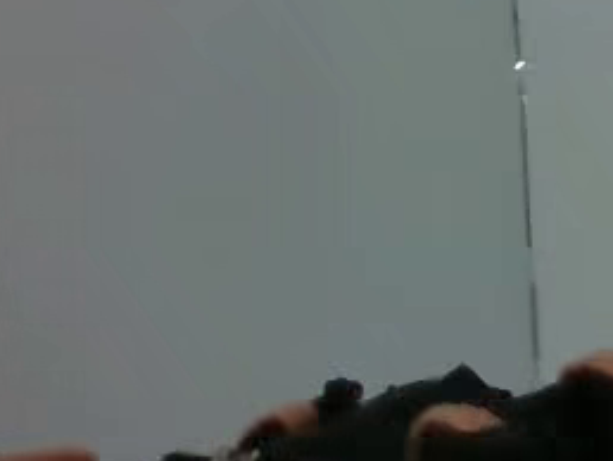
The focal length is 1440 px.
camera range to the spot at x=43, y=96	23.1 inches
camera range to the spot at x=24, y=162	22.8 inches
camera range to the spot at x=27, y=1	22.8 inches
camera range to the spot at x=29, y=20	22.8 inches
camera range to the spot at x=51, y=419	23.3 inches
